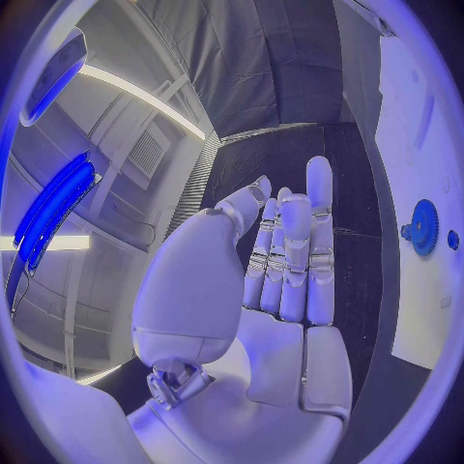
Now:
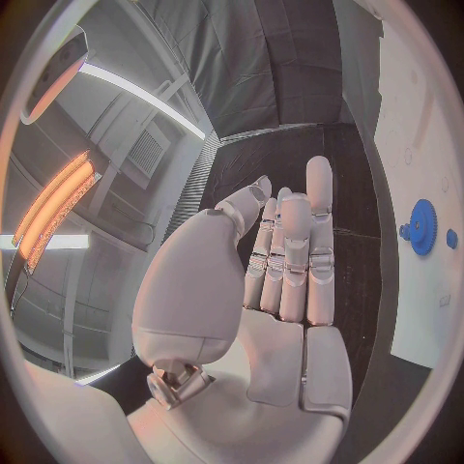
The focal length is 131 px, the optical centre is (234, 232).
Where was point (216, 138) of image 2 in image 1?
[216, 138]
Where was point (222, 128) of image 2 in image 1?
[222, 127]
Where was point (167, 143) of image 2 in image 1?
[168, 143]
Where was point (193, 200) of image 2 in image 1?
[194, 200]
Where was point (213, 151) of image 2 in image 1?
[213, 151]
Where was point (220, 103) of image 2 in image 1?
[220, 103]
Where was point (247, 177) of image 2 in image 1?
[248, 177]
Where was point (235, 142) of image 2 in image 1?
[235, 142]
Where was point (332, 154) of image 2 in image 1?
[332, 153]
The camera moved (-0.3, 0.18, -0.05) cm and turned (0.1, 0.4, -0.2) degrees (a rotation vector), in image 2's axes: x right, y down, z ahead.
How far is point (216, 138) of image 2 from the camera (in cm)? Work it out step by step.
Match in image 1: (216, 138)
Lens distortion: too large to triangulate
Estimated depth ≈ 133.6 cm
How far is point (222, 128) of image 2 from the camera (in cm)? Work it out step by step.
Match in image 1: (222, 127)
Lens distortion: too large to triangulate
Estimated depth ≈ 115.2 cm
